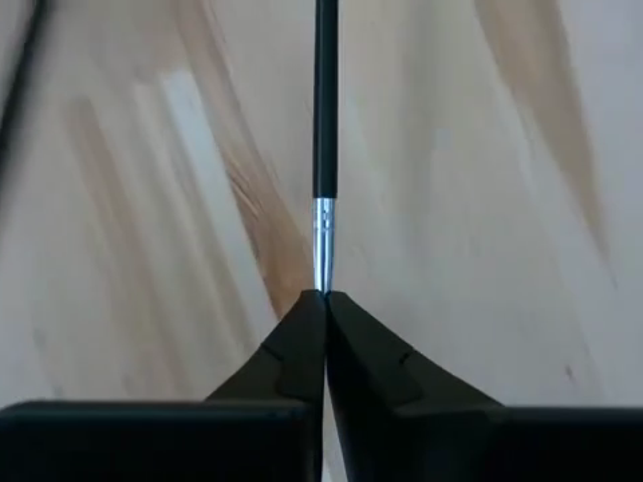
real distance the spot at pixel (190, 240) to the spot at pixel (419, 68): 8.8 cm
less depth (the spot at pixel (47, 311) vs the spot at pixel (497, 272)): the spot at pixel (47, 311)
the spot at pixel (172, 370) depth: 11.7 cm
